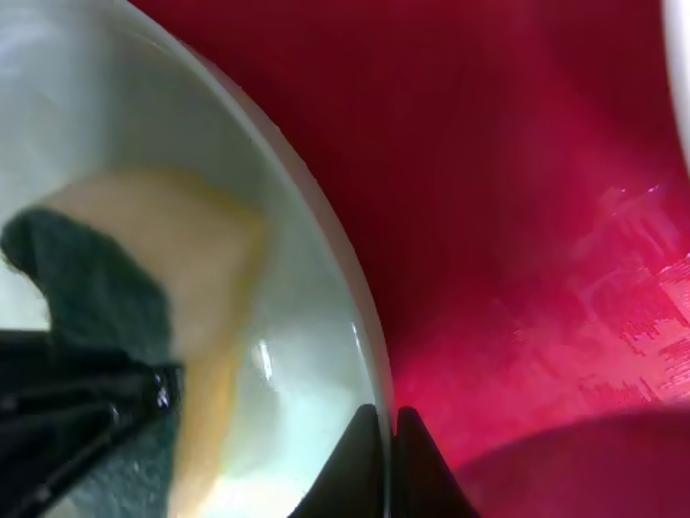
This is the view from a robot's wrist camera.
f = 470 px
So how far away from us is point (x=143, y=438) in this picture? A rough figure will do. 0.12 metres
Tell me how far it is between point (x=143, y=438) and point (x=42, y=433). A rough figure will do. 0.02 metres
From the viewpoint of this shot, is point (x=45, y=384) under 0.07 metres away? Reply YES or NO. NO
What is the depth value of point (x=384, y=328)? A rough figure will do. 0.11 metres
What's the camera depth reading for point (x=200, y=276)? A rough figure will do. 0.10 metres
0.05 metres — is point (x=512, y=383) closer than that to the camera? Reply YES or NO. NO
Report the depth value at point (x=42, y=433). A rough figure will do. 0.10 metres
